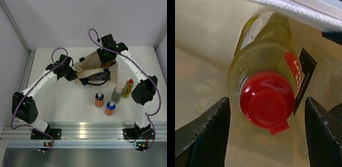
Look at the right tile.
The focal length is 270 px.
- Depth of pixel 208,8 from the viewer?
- About 31.5 cm
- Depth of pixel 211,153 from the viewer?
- About 10.6 cm
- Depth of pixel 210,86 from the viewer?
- About 28.2 cm
